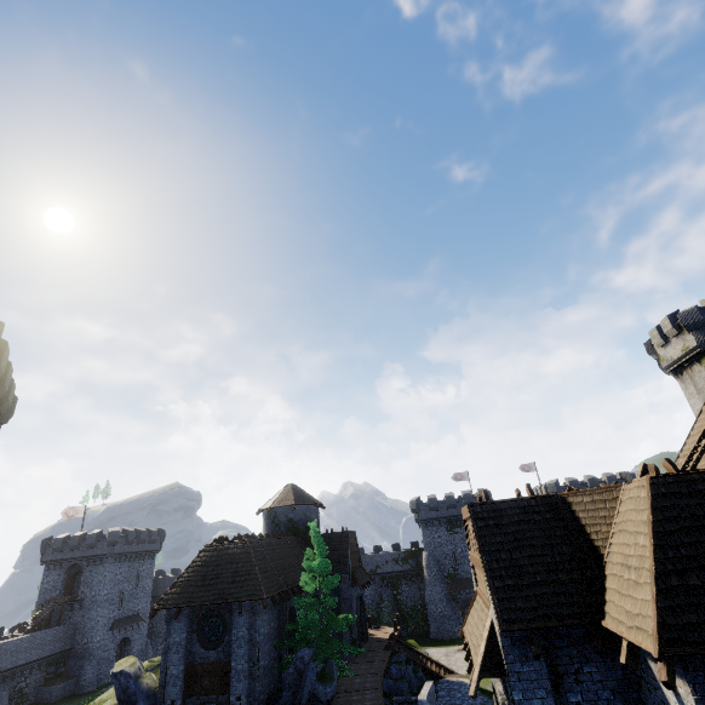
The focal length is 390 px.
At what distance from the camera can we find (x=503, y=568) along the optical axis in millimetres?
11566

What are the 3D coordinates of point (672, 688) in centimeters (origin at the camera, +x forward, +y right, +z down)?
(707, 584, 613)

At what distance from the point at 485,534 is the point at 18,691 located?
58780 mm

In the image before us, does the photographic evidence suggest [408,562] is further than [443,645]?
Yes

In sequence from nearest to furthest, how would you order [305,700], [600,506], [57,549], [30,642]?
[600,506] < [305,700] < [30,642] < [57,549]

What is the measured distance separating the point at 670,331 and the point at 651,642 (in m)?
36.9

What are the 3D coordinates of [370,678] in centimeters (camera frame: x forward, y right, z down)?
(2588, 119, 2157)

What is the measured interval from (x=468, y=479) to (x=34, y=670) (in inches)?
2416

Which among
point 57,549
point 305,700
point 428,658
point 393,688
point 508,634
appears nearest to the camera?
point 508,634

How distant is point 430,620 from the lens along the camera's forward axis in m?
51.9

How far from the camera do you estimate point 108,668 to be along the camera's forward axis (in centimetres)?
4953

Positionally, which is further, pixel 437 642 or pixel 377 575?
pixel 377 575

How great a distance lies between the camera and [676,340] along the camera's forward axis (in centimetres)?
3524

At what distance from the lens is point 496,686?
12202mm

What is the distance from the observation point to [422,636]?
52089 millimetres

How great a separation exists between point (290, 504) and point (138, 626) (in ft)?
125

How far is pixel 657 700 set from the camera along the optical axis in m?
8.81

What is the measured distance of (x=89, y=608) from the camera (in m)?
50.4

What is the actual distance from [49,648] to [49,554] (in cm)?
1210

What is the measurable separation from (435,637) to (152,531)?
142 ft

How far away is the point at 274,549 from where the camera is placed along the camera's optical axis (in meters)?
28.8

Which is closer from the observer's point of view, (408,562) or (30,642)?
(30,642)

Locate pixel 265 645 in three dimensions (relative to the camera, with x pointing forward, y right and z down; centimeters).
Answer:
(2287, -501, 1704)
